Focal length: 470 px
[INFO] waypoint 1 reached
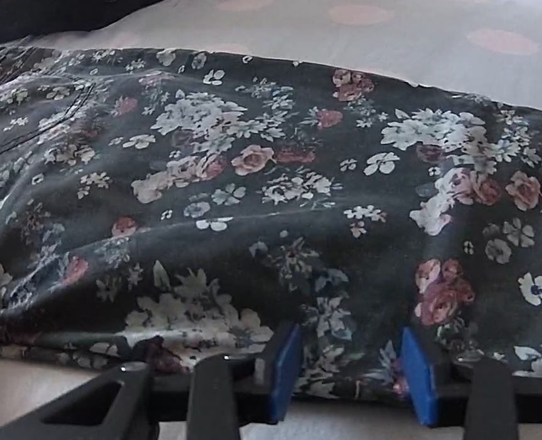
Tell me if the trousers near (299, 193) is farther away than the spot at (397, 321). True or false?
true

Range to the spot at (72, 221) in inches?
8.4 inches

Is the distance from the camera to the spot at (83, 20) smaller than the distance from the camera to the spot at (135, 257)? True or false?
false

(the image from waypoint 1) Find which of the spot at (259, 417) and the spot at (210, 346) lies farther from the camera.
the spot at (210, 346)

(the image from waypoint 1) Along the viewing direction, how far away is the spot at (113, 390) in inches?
3.2 inches

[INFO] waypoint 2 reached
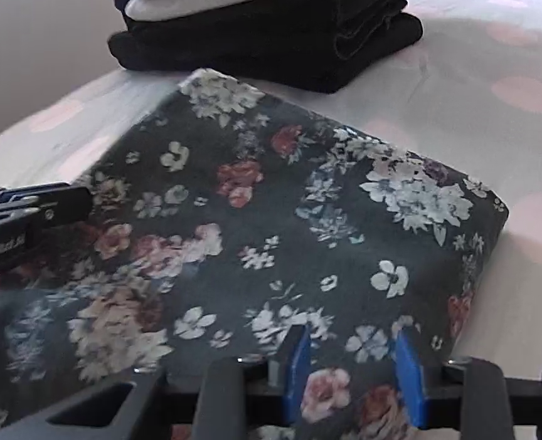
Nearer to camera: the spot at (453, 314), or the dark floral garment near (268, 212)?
the spot at (453, 314)

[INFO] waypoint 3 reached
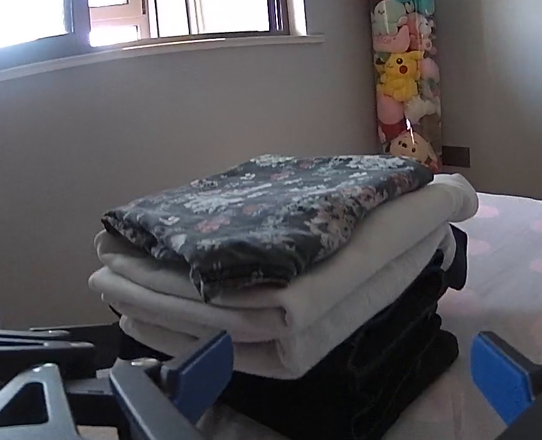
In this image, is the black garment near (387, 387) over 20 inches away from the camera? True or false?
false

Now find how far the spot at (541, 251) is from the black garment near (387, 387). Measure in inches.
17.1 inches

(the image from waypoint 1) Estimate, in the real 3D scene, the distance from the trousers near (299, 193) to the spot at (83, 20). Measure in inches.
18.9 inches

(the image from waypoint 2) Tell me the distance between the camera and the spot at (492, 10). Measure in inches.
22.4 inches

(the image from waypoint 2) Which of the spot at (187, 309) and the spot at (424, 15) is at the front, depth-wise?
the spot at (187, 309)

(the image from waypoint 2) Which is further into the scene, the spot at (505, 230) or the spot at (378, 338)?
the spot at (505, 230)

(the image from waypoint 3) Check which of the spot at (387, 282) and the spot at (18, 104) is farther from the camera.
the spot at (18, 104)

